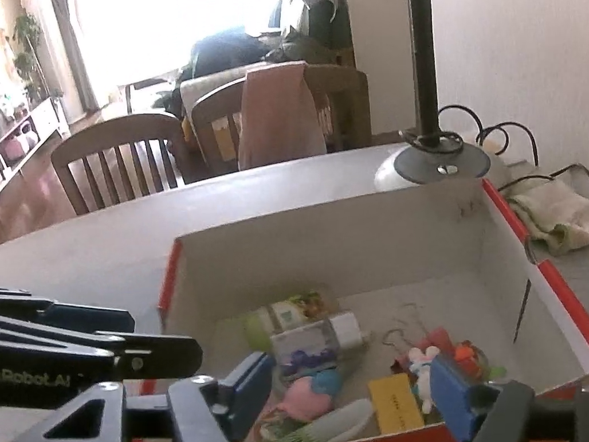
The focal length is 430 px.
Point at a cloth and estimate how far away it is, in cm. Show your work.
Location: (280, 128)
Endpoints: (241, 120), (315, 106)
Span in the image = √((315 - 241)² + (120 - 106)²) = 75 px
Physical span ≈ 18.4 cm
Distance = focal length × physical span / span in the image = 430 × 18.4 / 75 = 105.5 cm
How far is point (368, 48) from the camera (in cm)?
186.4
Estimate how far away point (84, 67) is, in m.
3.620
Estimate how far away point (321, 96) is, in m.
1.008
